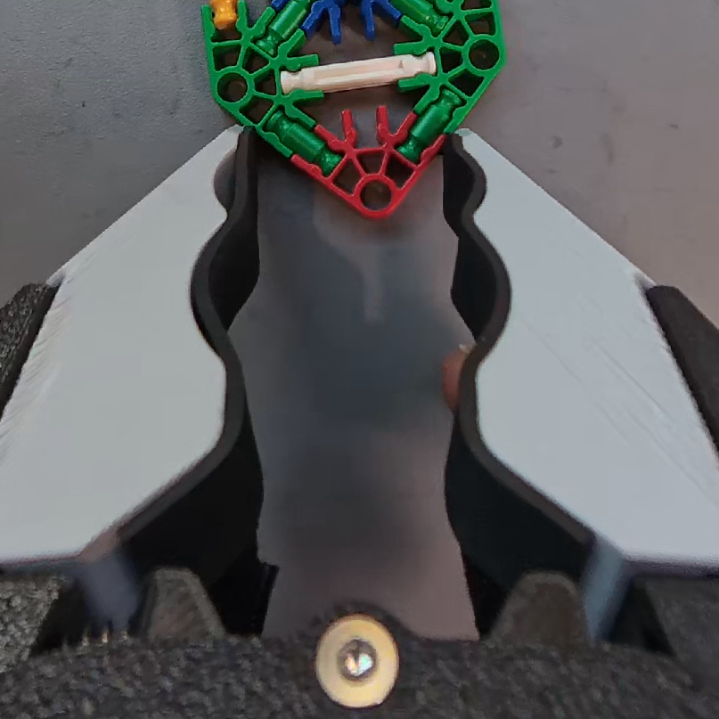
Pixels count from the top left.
The difference in camera distance, the point at <559, 20> minus the point at <460, 133>, is 23 mm.
From the point at <460, 133> to the point at <196, 96> it is 62 mm.
From where the picture was taken, the point at <592, 118> is about 148 mm away.
Along the camera's viewing axis, the point at <608, 42> is 147 mm out.
Along the camera's viewing axis, the point at <110, 7> is 146 mm out.
As the crow flies, the point at <449, 609> to the point at <559, 20> is 126 mm.
